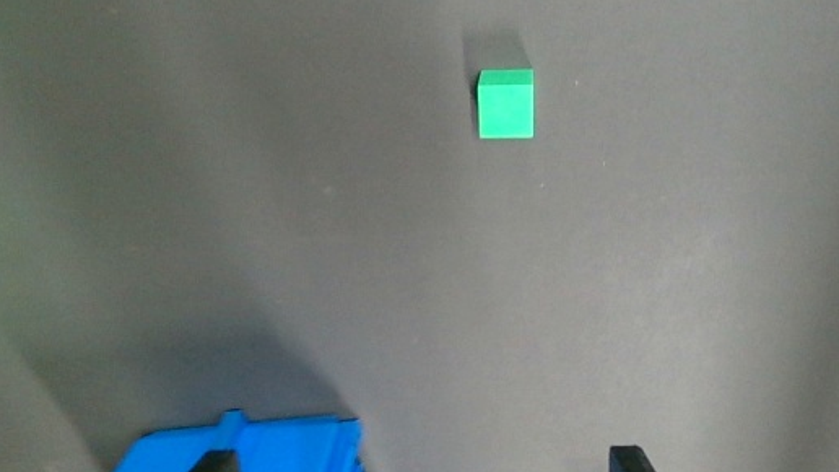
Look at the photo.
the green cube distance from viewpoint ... 40 centimetres
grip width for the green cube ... 4 centimetres
